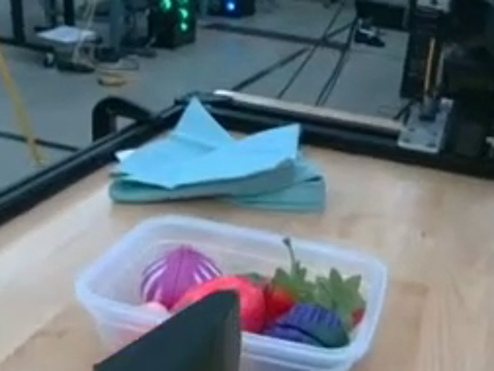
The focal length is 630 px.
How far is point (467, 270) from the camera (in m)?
0.541
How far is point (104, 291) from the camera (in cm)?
37.3
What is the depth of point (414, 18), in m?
0.557
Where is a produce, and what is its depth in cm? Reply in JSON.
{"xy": [184, 268], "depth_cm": 41.0}
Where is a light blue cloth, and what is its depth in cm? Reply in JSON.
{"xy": [198, 164], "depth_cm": 63.4}
